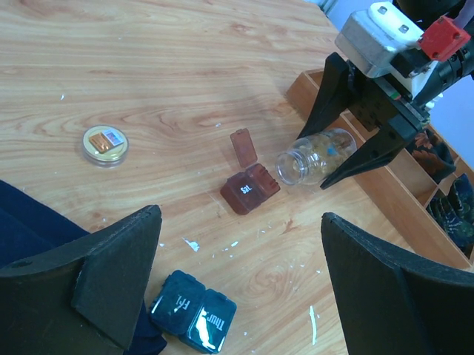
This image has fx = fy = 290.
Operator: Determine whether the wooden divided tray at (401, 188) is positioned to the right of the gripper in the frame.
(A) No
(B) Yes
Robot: B
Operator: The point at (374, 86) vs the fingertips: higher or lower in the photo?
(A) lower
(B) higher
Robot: B
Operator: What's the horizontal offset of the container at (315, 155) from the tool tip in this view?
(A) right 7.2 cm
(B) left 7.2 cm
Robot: A
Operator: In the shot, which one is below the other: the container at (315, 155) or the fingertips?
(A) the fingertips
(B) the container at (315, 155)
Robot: A
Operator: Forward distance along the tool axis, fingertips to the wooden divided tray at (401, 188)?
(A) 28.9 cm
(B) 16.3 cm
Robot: B
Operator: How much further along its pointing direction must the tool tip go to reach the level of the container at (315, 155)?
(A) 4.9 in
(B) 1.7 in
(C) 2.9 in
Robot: A
